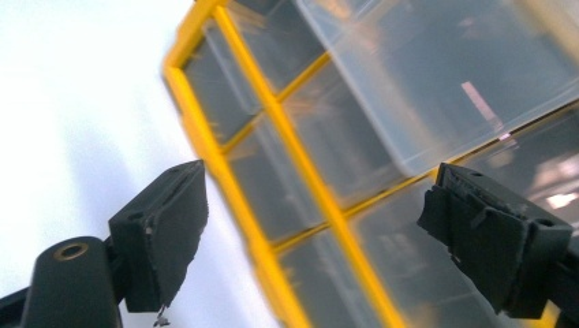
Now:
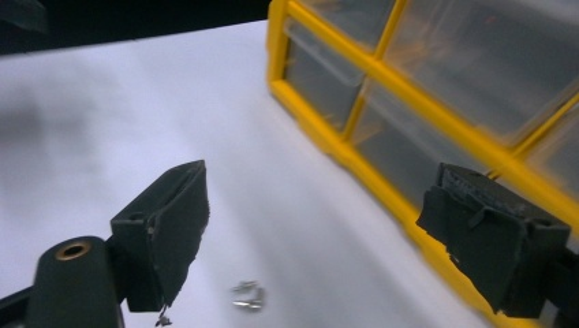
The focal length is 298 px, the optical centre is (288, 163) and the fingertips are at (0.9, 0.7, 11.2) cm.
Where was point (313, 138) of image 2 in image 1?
[192, 139]
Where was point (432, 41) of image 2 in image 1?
[318, 103]
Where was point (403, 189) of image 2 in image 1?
[257, 211]
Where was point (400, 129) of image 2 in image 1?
[274, 165]
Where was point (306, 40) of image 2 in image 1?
[221, 50]
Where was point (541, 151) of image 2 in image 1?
[359, 217]
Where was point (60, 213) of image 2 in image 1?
out of view
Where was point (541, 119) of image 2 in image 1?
[366, 197]
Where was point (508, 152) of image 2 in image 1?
[341, 212]
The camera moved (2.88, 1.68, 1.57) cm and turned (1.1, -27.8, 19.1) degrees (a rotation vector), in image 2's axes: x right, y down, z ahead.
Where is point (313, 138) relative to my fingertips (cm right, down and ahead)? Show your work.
Same point in image 1: (192, 139)
Lens distortion: small
Corrected for the turn = (192, 139) rotated by (-1.1, 27.8, -19.1) degrees = (336, 153)
Disparity in x = 336 - 313 = 23 px
Pixels from centre = 336 - 288 = 48 px
Depth = (focal length · move right - pixels from centre · move ahead) / disparity = (298 · 2.88 - 48 · 1.57) / 23 = (858.24 - 75.36) / 23 = 782.88 / 23 = 34.0 cm
Right of the camera = (x - centre x) · depth / focal length = (313 - 288) · 34.0 / 298 = 2.9 cm
Down from the camera = (y - centre y) · depth / focal length = (138 - 163) · 34.0 / 298 = -2.9 cm
Offset = (right, down, depth) - fingertips = (2.9, -2.9, 34.0) - (0.9, 0.7, 11.2) = (2.0, -3.6, 22.8) cm
Between the fingers? no
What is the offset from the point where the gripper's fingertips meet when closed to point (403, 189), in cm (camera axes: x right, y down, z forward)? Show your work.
Same point in image 1: (257, 211)
Lens distortion: small
Corrected for the turn = (257, 211) rotated by (-1.1, 27.8, -19.1) degrees = (426, 204)
Disparity in x = 426 - 403 = 23 px
Pixels from centre = 426 - 288 = 138 px
Depth = (focal length · move right - pixels from centre · move ahead) / disparity = (298 · 2.88 - 138 · 1.57) / 23 = (858.24 - 216.66) / 23 = 641.58 / 23 = 27.9 cm
Right of the camera = (x - centre x) · depth / focal length = (403 - 288) · 27.9 / 298 = 10.8 cm
Down from the camera = (y - centre y) · depth / focal length = (189 - 163) · 27.9 / 298 = 2.4 cm
Offset = (right, down, depth) - fingertips = (10.8, 2.4, 27.9) - (0.9, 0.7, 11.2) = (9.9, 1.7, 16.7) cm
Between the fingers? no
